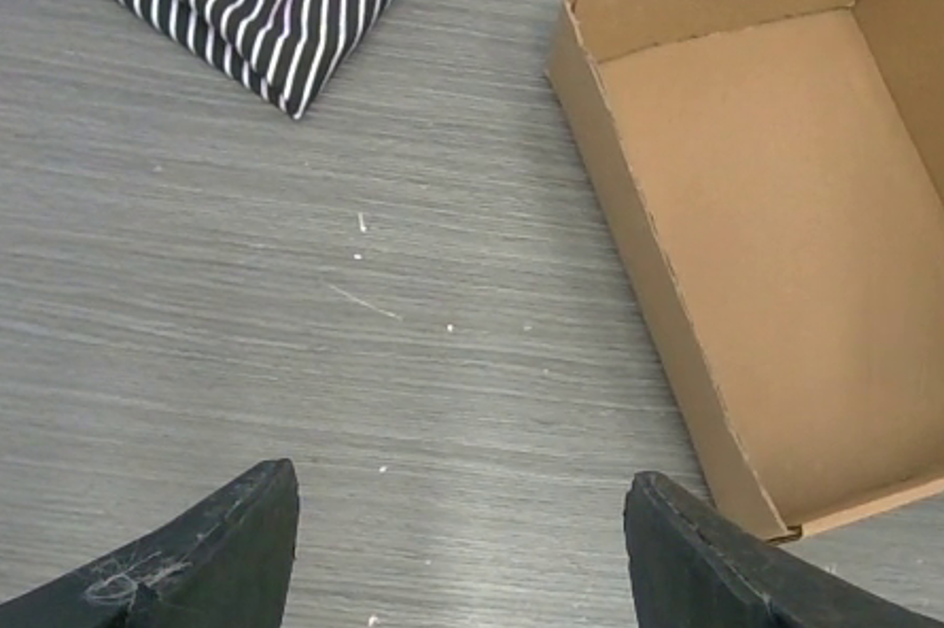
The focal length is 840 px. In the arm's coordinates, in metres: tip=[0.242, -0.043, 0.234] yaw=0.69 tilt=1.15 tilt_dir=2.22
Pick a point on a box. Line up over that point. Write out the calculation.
Box: at (858, 138)
Spot straight below the gripper: (405, 555)
Offset right in the image ≈ 0.231 m
Offset up in the image ≈ 0.217 m
Image right, in the arm's axes = (cos(yaw), sin(yaw)) = (cos(0.69), sin(0.69)) = (0.771, 0.637)
Image up, in the arm's axes = (-sin(yaw), cos(yaw)) = (-0.637, 0.771)
Move = offset right · image right + offset up · image up = 0.231 · (0.771, 0.637) + 0.217 · (-0.637, 0.771) = (0.040, 0.314) m
New position = tip + move = (0.242, -0.043) + (0.040, 0.314) = (0.282, 0.271) m
Length of the move = √(0.040² + 0.314²) = 0.317 m
Lined up to begin with (within 0.02 m)? 0.317 ≥ 0.02, so no
